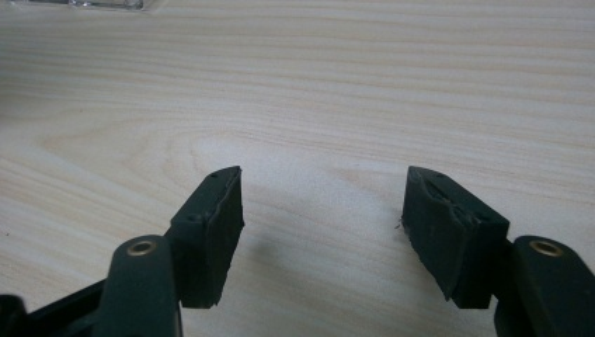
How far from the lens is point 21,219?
139mm

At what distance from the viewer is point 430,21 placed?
0.167m

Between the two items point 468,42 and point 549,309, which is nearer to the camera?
point 549,309

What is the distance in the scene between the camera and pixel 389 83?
14.8cm

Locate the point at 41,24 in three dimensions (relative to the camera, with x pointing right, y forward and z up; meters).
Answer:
(-0.199, 0.237, 0.112)

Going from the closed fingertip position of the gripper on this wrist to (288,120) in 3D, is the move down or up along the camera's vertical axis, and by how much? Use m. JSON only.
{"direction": "up", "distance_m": 0.029}

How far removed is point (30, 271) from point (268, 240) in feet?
0.329

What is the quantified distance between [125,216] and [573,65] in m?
0.209

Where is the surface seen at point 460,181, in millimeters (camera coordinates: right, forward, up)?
(63, 116, -5)

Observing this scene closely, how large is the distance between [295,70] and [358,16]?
2.18 inches

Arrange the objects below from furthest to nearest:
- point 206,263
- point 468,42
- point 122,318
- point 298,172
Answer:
point 468,42, point 298,172, point 206,263, point 122,318

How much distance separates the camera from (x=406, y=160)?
0.407 ft

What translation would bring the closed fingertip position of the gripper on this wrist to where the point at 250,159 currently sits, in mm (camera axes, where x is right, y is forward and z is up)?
(-30, 25, 10)

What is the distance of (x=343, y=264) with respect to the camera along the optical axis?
0.106 metres

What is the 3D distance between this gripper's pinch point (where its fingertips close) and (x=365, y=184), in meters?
0.020

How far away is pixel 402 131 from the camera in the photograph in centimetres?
13.2

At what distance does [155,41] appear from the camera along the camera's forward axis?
0.199 meters

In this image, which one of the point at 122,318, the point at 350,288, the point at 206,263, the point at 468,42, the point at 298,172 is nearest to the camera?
the point at 122,318

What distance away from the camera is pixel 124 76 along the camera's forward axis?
185 mm

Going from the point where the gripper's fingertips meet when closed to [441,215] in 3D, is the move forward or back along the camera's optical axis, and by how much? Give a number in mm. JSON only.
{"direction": "back", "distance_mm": 40}

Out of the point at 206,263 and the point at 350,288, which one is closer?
the point at 206,263

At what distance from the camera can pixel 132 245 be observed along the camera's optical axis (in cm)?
6.0

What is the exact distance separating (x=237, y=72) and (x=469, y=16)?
130 mm

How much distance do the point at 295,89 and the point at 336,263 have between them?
8.9 centimetres

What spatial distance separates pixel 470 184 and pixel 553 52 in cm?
8.5

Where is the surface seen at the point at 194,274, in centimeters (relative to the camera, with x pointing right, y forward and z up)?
(-2.3, 6.7, -2.3)

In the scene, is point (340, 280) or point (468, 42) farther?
point (468, 42)
